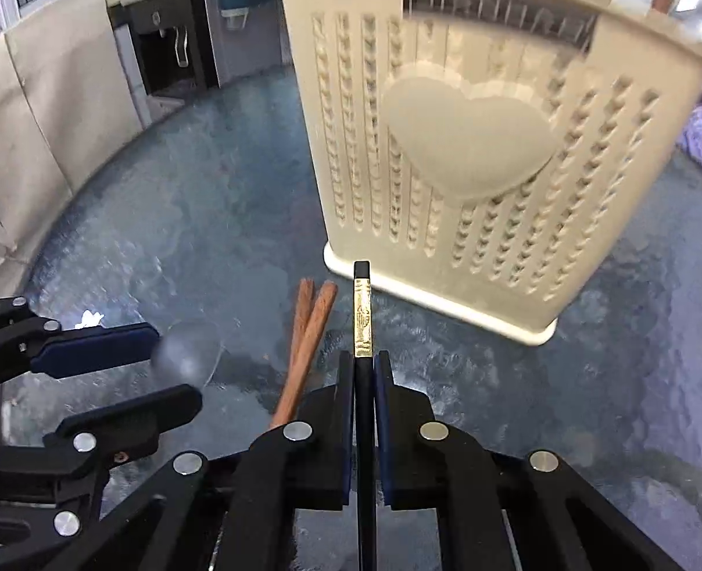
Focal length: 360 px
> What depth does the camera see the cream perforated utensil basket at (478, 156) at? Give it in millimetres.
105 mm from the camera.
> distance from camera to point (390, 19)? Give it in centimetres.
Looks like 8.2 cm.
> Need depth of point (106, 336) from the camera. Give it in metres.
It's 0.116 m away.
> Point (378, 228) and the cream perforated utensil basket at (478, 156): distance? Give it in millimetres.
They're about 66 mm apart.
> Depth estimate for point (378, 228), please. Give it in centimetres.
Depth: 16.3 cm.
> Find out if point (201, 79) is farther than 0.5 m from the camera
Yes
